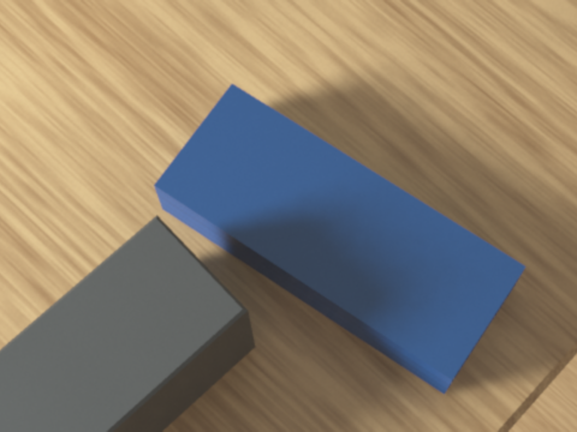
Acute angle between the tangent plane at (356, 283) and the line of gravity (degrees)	90
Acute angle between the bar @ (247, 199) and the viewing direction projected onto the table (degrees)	52
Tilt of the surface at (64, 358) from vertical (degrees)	90
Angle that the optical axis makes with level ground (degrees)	71
